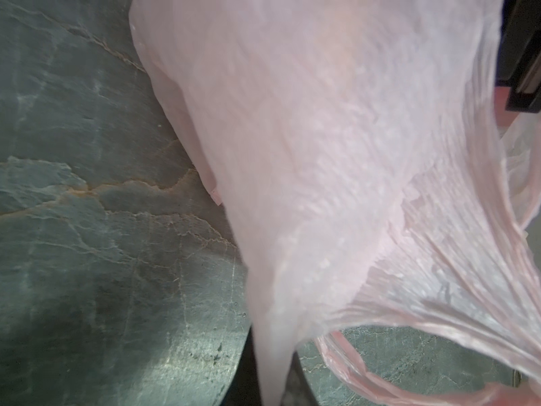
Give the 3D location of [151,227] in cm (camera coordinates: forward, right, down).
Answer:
(11.7, -6.1, 1.1)

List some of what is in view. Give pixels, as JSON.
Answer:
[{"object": "plastic bag", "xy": [332, 176]}]

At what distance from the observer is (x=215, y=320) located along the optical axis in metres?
0.133

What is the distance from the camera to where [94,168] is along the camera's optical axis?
0.105 metres

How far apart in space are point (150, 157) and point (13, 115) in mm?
52

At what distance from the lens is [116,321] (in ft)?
0.351

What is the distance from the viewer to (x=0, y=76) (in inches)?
3.52

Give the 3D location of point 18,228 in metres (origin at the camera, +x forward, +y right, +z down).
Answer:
(0.091, -0.101, 0.009)

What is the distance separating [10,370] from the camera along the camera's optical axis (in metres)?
0.088

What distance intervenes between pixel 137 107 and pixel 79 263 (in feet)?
0.244

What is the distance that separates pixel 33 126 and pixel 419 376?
0.374m

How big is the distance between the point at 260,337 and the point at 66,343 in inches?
3.30

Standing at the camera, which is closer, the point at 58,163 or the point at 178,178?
the point at 58,163

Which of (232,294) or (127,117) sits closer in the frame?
(127,117)

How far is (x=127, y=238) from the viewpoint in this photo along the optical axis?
111 mm

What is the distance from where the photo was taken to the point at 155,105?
0.398 ft

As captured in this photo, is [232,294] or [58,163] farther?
[232,294]

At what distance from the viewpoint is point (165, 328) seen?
118 millimetres
